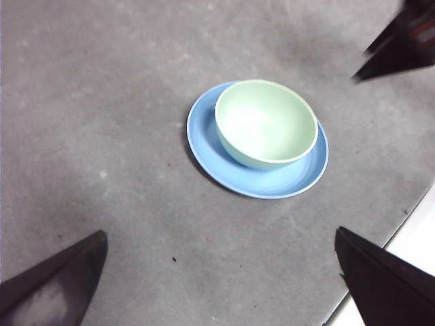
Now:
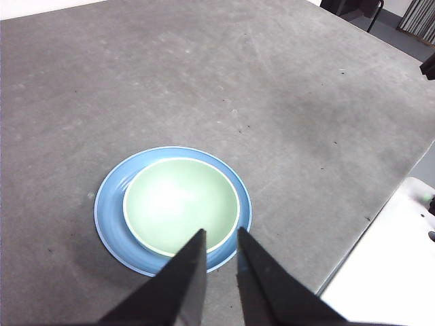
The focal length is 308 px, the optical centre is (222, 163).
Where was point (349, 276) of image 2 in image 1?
hidden
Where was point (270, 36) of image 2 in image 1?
out of view
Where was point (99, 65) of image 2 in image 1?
[111, 21]
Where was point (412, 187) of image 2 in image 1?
out of view
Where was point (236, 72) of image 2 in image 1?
[264, 34]
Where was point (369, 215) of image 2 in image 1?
[407, 208]
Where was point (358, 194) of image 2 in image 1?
[396, 183]
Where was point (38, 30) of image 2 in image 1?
out of view
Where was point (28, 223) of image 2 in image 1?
[36, 204]
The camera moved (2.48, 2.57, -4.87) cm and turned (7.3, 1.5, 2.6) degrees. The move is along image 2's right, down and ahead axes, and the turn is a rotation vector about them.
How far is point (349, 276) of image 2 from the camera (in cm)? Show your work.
Match in image 1: hidden, so can't triangulate
Estimated depth ≈ 40.6 cm
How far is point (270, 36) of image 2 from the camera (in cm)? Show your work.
Match in image 1: out of view, so can't triangulate
Estimated depth ≈ 81.2 cm
